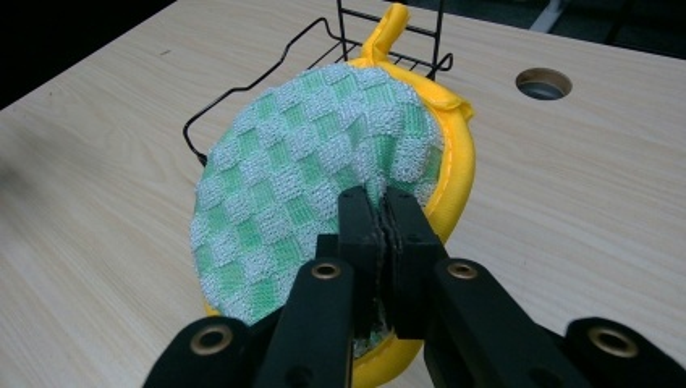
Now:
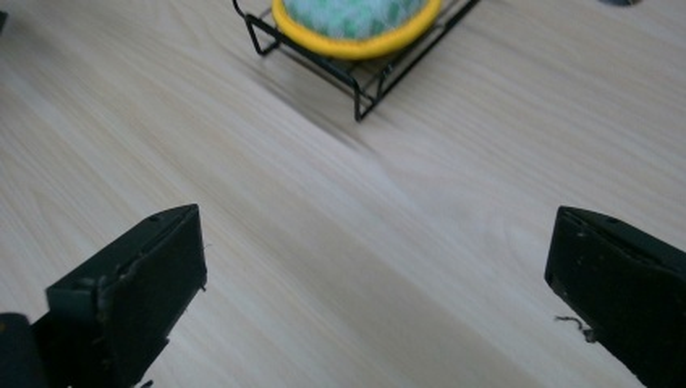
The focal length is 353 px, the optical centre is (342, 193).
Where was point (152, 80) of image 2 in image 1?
[120, 217]
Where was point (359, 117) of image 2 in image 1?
hidden
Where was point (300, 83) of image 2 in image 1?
hidden
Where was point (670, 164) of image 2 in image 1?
[624, 250]
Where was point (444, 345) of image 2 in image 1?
out of view
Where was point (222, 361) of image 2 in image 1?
out of view
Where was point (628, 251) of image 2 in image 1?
on the gripper
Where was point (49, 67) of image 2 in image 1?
[29, 214]
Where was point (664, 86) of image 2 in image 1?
[602, 170]
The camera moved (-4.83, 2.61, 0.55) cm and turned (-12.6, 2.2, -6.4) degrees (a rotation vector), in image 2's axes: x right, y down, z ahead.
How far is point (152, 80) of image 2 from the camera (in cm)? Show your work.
Same point in image 1: (120, 217)
Lens distortion: small
Without the rotation = (120, 217) rotated by (12.6, -2.2, 6.4) degrees = (100, 112)
Disparity in x = 100 − 152 = -52 px
Pixels from centre = 100 − 342 = -242 px
Depth = (focal length × move right − pixels from centre × move ahead) ÷ disparity = (353 × (-4.83) − (-242) × 0.55) ÷ (-52) = (-1704.99 − (-133.1)) ÷ (-52) = -1571.89 ÷ (-52) = 30.2 cm
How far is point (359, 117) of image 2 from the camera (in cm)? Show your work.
Same point in image 1: hidden, so can't triangulate
Depth ≈ 26.3 cm
